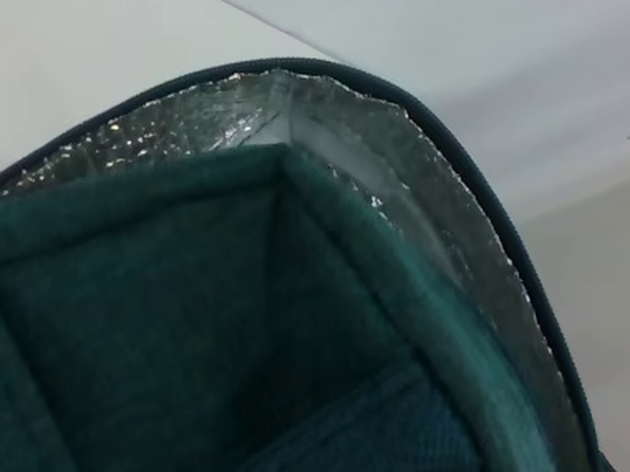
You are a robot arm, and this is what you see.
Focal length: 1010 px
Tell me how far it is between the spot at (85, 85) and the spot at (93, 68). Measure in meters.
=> 0.016 m
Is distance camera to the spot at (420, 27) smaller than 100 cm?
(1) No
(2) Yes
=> 2
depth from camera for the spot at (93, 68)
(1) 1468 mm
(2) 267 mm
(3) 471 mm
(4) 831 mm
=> 3
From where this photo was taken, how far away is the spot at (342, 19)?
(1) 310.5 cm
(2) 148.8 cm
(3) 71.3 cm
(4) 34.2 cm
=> 3
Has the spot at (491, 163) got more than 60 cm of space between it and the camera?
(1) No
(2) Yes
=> 2
